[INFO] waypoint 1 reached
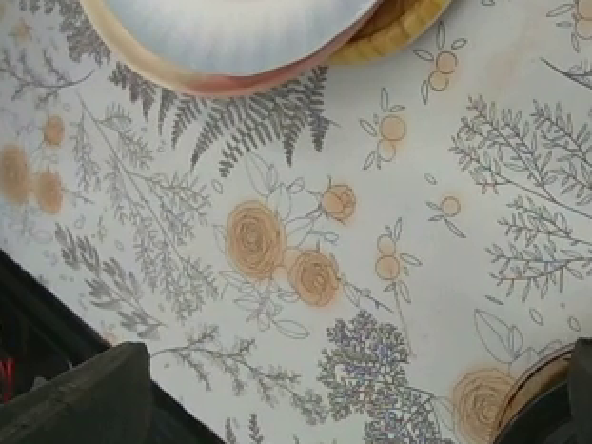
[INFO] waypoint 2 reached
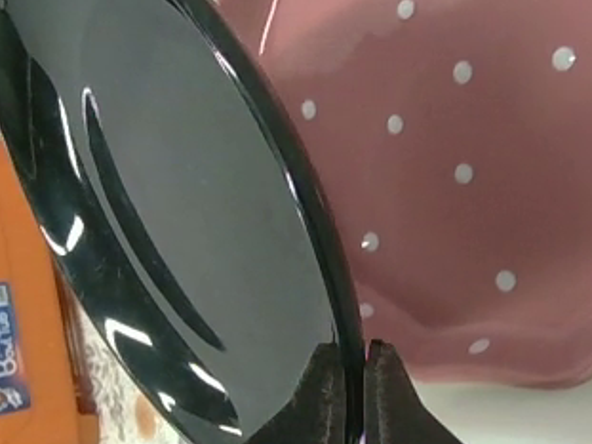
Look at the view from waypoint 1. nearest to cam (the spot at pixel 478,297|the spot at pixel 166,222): spot at pixel 478,297
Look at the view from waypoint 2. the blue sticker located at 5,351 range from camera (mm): 703
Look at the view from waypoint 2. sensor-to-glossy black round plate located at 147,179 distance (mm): 203
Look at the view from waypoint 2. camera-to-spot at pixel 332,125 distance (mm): 258
